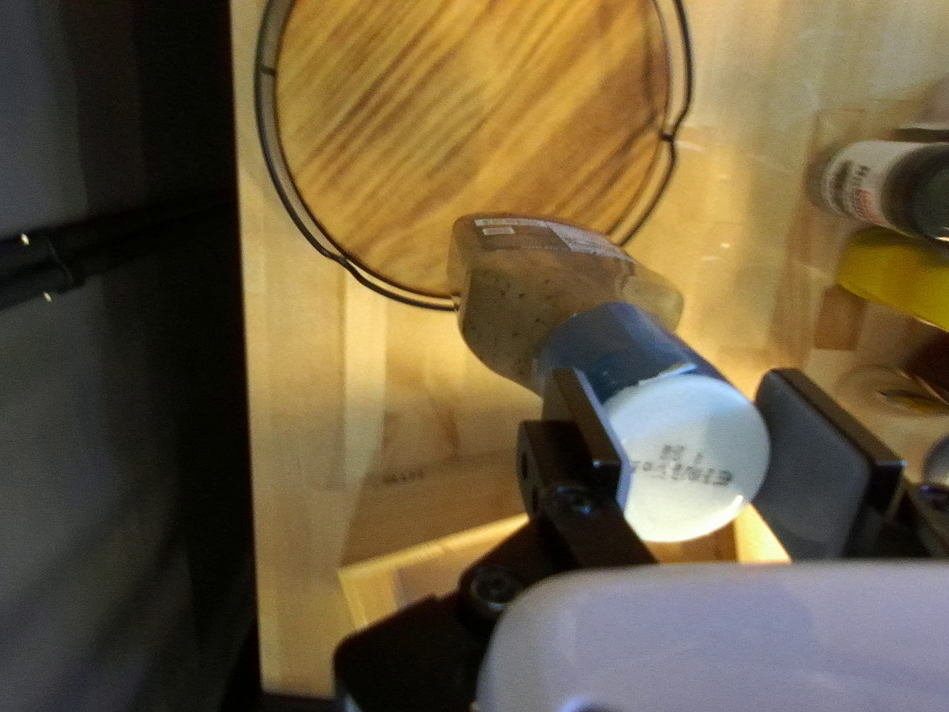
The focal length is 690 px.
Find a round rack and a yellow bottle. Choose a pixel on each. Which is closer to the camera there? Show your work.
Round rack: pixel (476, 120), depth ≈ 41.0 cm
Yellow bottle: pixel (938, 282), depth ≈ 35.1 cm
Comparison: 35.1 < 41.0
Closer: yellow bottle
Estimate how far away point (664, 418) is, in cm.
14.6
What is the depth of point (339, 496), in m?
0.537
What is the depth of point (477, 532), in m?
0.422
